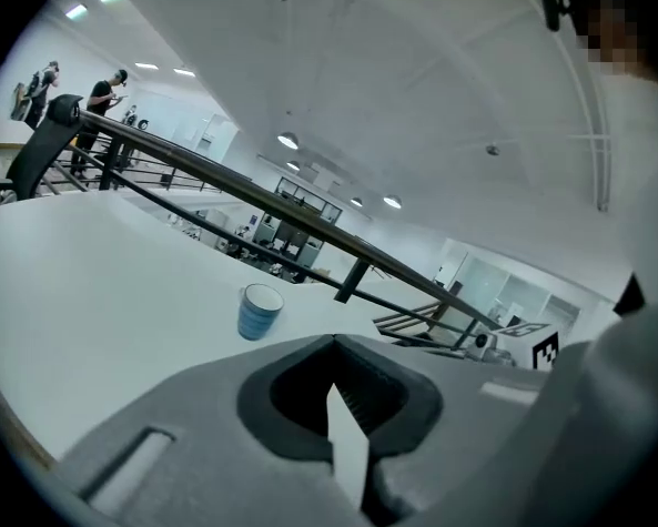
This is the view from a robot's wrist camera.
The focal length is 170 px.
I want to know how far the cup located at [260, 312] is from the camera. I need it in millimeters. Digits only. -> 273
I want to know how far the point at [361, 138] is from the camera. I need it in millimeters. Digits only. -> 3498
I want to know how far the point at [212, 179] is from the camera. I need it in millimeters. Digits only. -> 528
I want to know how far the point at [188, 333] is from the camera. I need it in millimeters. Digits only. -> 230
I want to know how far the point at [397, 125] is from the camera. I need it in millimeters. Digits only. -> 2610
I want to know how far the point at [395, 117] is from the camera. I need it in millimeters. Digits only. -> 2426
